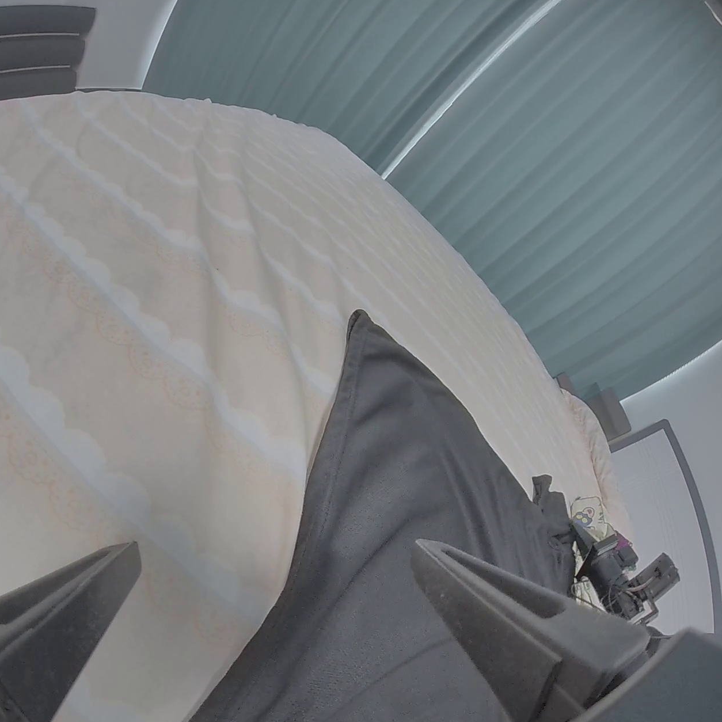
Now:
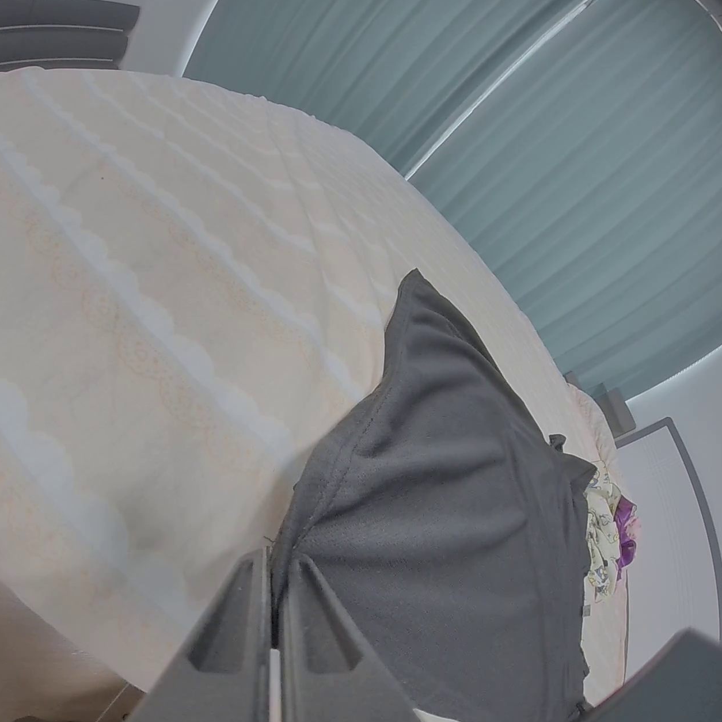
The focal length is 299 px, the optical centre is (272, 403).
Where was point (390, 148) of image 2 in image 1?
[366, 144]
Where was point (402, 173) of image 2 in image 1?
[379, 171]
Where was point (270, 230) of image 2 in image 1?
[142, 337]
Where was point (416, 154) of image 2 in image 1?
[394, 149]
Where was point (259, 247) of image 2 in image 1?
[116, 382]
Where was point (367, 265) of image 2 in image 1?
[304, 343]
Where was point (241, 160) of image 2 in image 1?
[135, 205]
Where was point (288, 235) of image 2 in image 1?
[171, 337]
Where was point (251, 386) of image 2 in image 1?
hidden
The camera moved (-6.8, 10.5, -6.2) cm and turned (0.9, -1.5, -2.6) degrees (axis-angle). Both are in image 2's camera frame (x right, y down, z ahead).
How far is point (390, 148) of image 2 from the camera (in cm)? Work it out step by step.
Match in image 1: (366, 144)
Lens distortion: too large to triangulate
Depth ≈ 112.3 cm
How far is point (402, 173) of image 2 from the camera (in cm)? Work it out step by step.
Match in image 1: (379, 171)
Lens distortion: too large to triangulate
Depth ≈ 117.7 cm
